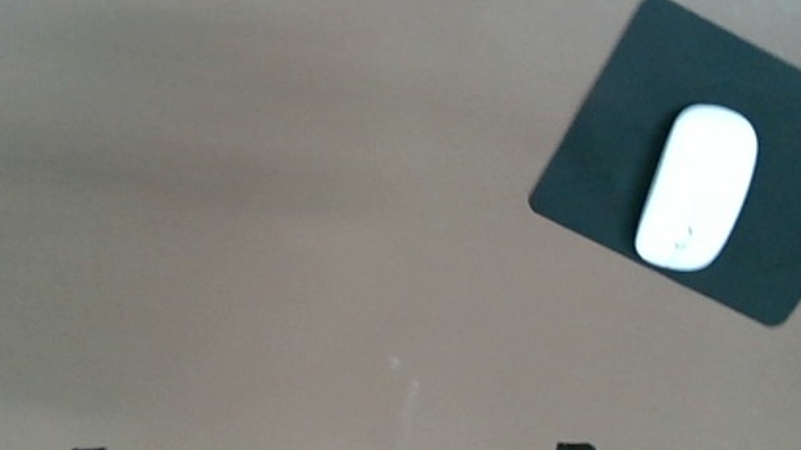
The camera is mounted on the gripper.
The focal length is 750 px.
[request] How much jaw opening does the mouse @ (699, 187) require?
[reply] 61 mm
